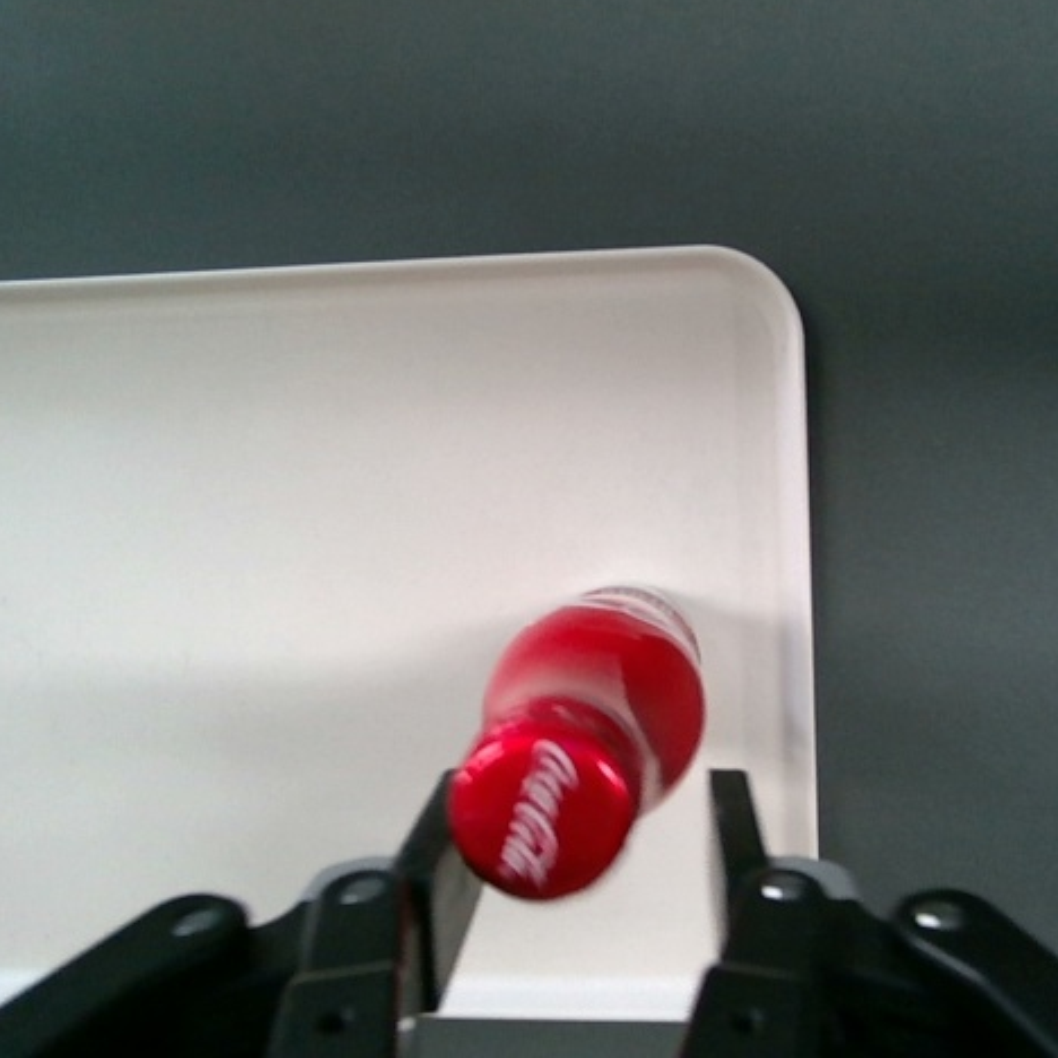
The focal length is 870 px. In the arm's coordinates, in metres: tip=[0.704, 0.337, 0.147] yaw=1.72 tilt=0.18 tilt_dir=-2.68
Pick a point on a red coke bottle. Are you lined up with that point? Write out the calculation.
Red coke bottle: pixel (595, 695)
Spot straight below the gripper: (584, 815)
Offset right in the image ≈ 0.004 m
Offset up in the image ≈ 0.024 m
Image right, in the arm's axes = (cos(yaw), sin(yaw)) = (cos(1.72), sin(1.72)) = (-0.149, 0.989)
Image up, in the arm's axes = (-sin(yaw), cos(yaw)) = (-0.989, -0.149)
Move = offset right × image right + offset up × image up = 0.004 × (-0.149, 0.989) + 0.024 × (-0.989, -0.149) = (-0.024, 0.000) m
Goal = tip + move = (0.704, 0.337) + (-0.024, 0.000) = (0.680, 0.337) m
Length of the move = √((-0.024)² + 0.000²) = 0.024 m
Lined up (within 0.02 m)? 0.024 ≥ 0.02, so no
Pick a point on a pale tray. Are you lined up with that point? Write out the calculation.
Pale tray: pixel (245, 536)
Spot straight below the gripper: (584, 815)
Offset right in the image ≈ -0.143 m
Offset up in the image ≈ 0.055 m
Image right, in the arm's axes = (cos(yaw), sin(yaw)) = (cos(1.72), sin(1.72)) = (-0.149, 0.989)
Image up, in the arm's axes = (-sin(yaw), cos(yaw)) = (-0.989, -0.149)
Move = offset right × image right + offset up × image up = -0.143 × (-0.149, 0.989) + 0.055 × (-0.989, -0.149) = (-0.033, -0.150) m
Goal = tip + move = (0.704, 0.337) + (-0.033, -0.150) = (0.671, 0.187) m
Length of the move = √((-0.033)² + (-0.150)²) = 0.154 m
Lined up (within 0.02 m)? 0.154 ≥ 0.02, so no
